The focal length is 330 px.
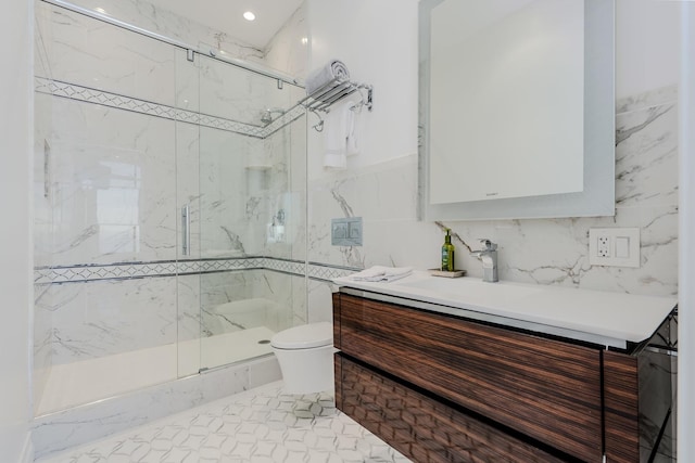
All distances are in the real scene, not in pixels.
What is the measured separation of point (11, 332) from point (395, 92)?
78.9 inches

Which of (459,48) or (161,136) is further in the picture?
(161,136)

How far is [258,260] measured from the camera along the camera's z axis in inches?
99.4

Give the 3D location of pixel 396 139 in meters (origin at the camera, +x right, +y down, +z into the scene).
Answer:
(0.27, -0.50, 1.76)

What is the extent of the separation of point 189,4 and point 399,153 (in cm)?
222

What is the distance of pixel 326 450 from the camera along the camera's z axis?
5.06ft

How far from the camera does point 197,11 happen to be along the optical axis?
105 inches

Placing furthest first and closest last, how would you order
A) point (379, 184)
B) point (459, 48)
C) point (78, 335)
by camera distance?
1. point (78, 335)
2. point (379, 184)
3. point (459, 48)

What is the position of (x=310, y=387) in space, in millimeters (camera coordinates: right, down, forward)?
(-200, 835, 1736)

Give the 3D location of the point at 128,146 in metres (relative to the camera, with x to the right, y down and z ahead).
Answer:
(-1.64, -0.64, 2.44)

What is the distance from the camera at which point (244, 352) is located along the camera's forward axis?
2.26 metres

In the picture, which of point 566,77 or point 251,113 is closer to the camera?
point 566,77

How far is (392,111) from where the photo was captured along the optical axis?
5.86 ft

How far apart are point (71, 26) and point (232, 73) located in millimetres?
1121

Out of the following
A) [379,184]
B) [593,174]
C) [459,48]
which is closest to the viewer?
[593,174]

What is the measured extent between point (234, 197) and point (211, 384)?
4.12ft

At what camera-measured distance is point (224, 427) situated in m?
1.75

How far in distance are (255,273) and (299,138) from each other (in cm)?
111

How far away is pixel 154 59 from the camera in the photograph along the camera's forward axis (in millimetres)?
2547

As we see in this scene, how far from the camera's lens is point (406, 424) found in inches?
41.0

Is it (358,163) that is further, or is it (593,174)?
(358,163)

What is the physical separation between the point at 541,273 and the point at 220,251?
2.01 meters

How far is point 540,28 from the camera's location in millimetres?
1156
